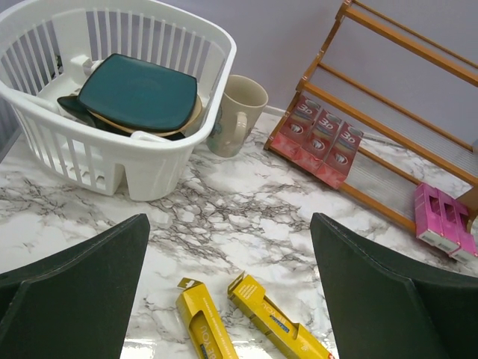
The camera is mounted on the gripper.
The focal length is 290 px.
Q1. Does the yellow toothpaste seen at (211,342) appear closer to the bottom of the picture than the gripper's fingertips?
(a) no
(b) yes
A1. (b) yes

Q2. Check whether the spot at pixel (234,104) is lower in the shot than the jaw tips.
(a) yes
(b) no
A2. (b) no

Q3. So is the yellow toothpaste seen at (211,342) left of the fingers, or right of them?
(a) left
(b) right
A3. (a) left

